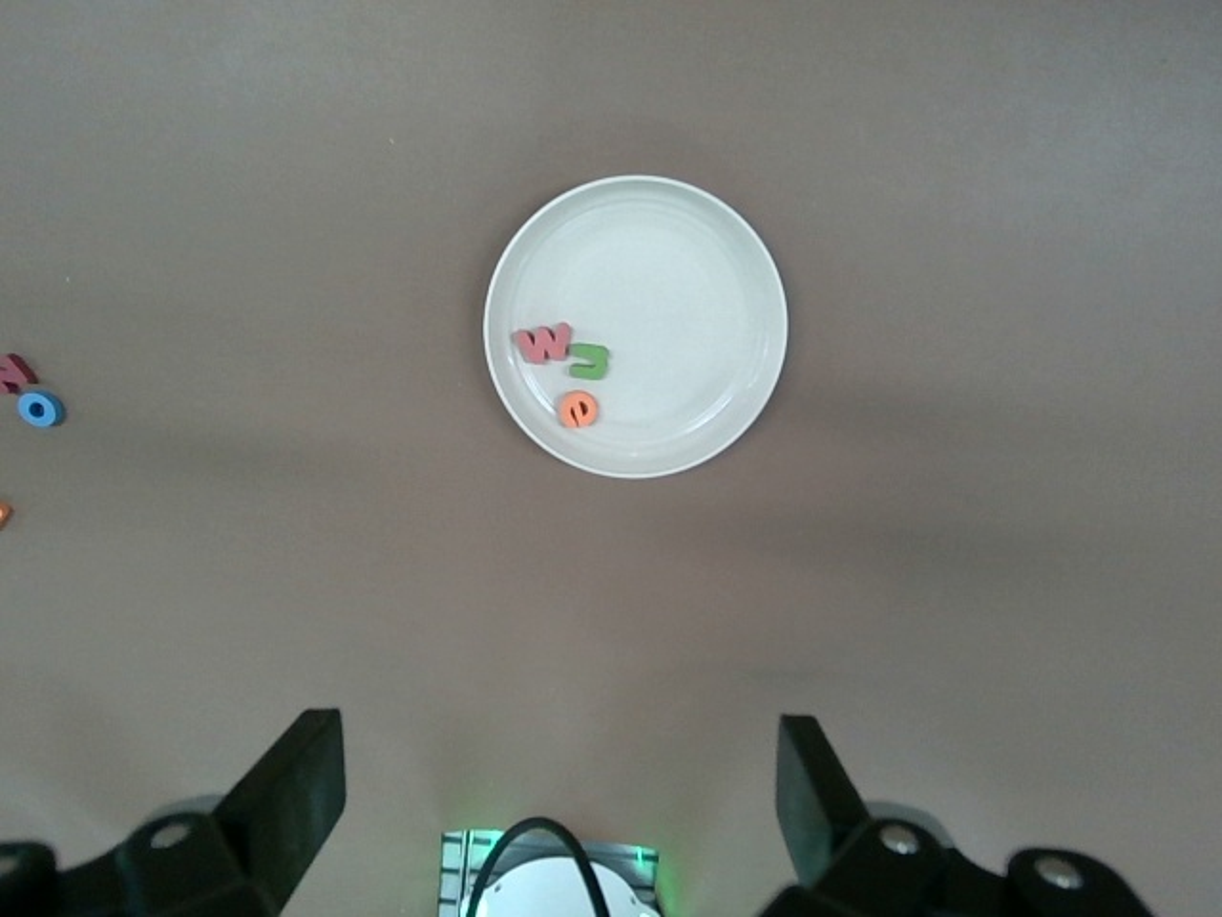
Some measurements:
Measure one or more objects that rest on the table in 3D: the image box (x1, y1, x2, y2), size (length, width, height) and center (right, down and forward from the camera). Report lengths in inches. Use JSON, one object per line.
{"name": "white plate", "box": [485, 176, 787, 478], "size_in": [7.6, 7.6, 0.8], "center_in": [0.7, -3.3, 19.6]}

